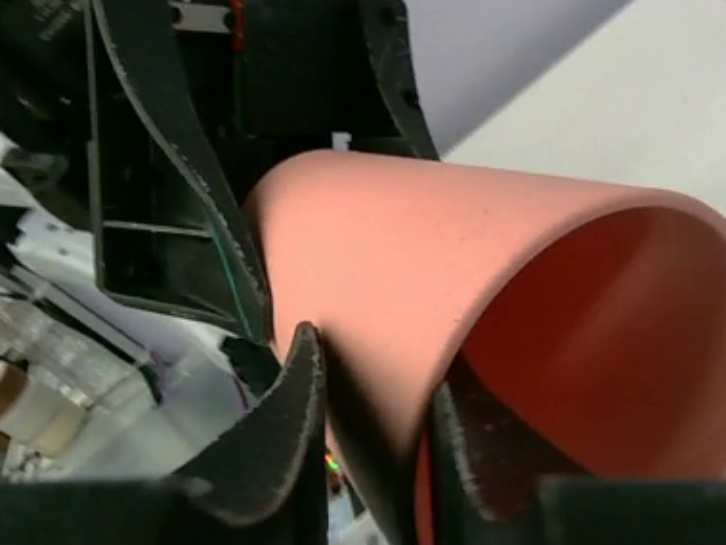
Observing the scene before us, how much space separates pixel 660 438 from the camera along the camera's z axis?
0.161 m

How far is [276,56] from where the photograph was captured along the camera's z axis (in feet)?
0.828

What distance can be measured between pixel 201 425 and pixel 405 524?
2.343ft

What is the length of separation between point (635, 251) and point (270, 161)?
13.9 centimetres

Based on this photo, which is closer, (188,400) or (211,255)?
(211,255)

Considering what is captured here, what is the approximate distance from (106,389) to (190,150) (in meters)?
0.821

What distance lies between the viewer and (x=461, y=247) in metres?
0.121

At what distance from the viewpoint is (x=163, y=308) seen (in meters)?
0.219

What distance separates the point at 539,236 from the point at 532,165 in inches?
24.02

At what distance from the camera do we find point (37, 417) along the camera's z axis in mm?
936

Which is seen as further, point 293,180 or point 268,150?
point 268,150

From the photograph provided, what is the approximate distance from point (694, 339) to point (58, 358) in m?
0.882

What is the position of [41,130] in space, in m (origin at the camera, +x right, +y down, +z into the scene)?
(-0.140, -0.062, 0.328)

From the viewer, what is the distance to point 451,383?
11.2 centimetres

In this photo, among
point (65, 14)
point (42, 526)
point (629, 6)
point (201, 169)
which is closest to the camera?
point (42, 526)

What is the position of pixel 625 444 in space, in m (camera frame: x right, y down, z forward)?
(0.058, 0.038, 0.165)

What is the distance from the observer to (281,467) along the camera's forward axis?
83 millimetres

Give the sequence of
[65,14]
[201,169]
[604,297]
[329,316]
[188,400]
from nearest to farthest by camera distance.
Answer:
[329,316] < [604,297] < [201,169] < [65,14] < [188,400]

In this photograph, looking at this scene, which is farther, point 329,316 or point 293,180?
point 293,180

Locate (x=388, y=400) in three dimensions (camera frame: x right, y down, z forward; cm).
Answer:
(0.4, 2.0, 11.9)

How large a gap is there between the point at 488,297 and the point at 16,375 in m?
0.932

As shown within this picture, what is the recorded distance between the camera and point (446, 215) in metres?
0.133

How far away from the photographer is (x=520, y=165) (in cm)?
71.0
